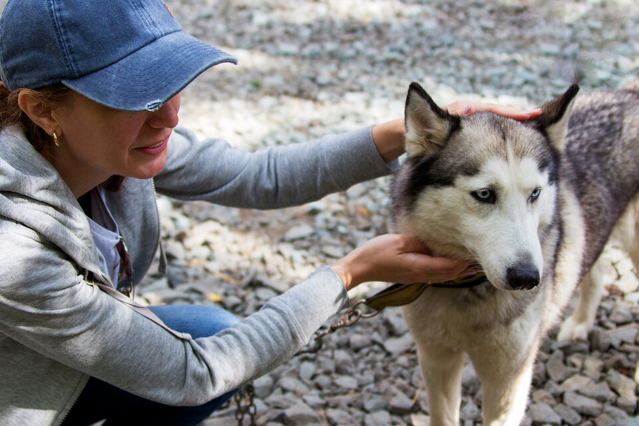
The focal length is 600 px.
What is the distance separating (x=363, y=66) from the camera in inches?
234

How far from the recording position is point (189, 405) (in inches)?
70.5

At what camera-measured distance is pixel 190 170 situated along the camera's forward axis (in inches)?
87.5

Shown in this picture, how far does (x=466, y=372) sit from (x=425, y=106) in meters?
1.55

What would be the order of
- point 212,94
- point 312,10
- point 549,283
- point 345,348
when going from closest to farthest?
point 549,283
point 345,348
point 212,94
point 312,10

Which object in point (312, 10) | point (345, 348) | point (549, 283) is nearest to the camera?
point (549, 283)

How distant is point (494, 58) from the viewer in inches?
234

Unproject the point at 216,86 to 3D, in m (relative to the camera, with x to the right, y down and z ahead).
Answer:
(-0.94, -1.16, 5.61)

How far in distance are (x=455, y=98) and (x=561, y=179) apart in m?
3.18

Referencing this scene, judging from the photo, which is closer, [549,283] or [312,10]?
[549,283]

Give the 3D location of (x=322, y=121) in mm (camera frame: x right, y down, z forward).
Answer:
(24, -762, 5003)

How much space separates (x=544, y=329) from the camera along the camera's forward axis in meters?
2.23

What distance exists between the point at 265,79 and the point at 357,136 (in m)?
3.66

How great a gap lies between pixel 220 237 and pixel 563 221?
7.43 feet

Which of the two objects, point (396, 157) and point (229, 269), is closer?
point (396, 157)

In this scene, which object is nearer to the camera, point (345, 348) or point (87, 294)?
point (87, 294)

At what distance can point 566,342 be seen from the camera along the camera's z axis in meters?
3.01

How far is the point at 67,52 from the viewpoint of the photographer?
142 centimetres

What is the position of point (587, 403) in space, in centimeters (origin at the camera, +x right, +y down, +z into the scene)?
(120, 85, 261)

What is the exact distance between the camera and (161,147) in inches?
65.8

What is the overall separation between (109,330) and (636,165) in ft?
7.52

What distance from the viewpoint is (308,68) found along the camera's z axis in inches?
233

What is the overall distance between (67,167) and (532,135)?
55.0 inches
